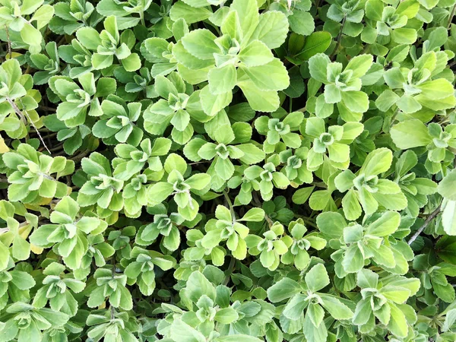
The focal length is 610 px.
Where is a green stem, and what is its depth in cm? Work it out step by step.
Position in the image: (339, 38)
Opposite edges: (331, 57), (345, 17)
Span in the image = √((345 − 331)² + (57 − 17)²) = 42 px
Real span ≈ 3.4 cm
Distance = focal length × real span / span in the image = 610 × 3.4 / 42 = 49.4 cm
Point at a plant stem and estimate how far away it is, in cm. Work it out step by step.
Position in the image: (34, 126)
Opposite edges: (19, 99), (50, 153)
Span in the image = √((50 − 19)² + (153 − 99)²) = 62 px
Real span ≈ 4.8 cm
Distance = focal length × real span / span in the image = 610 × 4.8 / 62 = 47.2 cm
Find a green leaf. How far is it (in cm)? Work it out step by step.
Position in the image: (410, 134)
Opposite edges: (390, 133), (429, 134)
Span in the image = √((429 − 390)² + (134 − 133)²) = 39 px
Real span ≈ 2.8 cm
Distance = focal length × real span / span in the image = 610 × 2.8 / 39 = 43.8 cm
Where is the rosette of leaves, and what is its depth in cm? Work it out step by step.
Position in the image: (365, 242)
Opposite edges: (320, 230), (412, 253)
Span in the image = √((412 − 320)² + (253 − 230)²) = 95 px
Real span ≈ 6.7 cm
Distance = focal length × real span / span in the image = 610 × 6.7 / 95 = 43.0 cm
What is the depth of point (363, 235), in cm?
44.0
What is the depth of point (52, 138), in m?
0.533
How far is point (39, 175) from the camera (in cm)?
44.6
